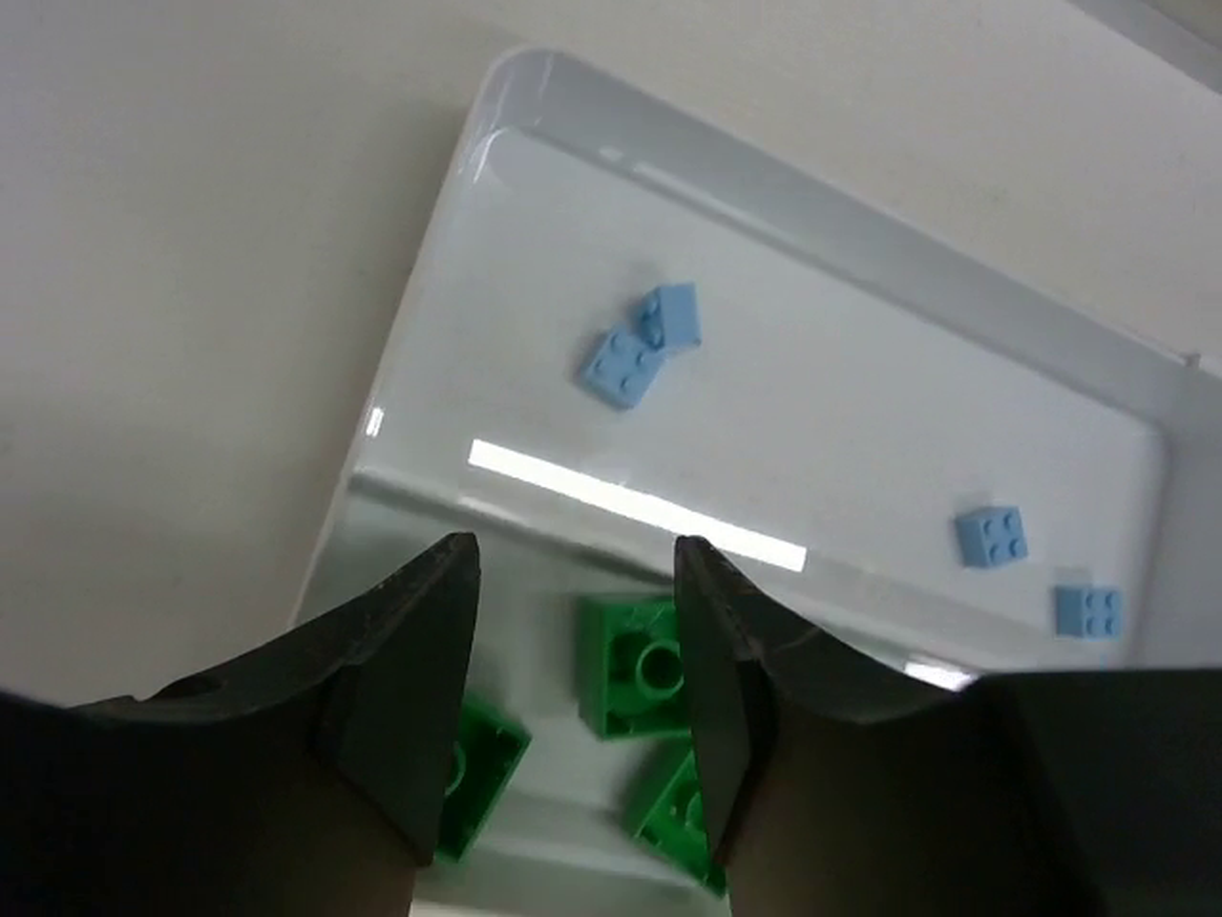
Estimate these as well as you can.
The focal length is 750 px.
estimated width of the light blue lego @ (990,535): 19 mm
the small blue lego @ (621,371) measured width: 16 mm
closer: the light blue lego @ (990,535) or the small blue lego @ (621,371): the small blue lego
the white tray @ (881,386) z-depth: 226 mm
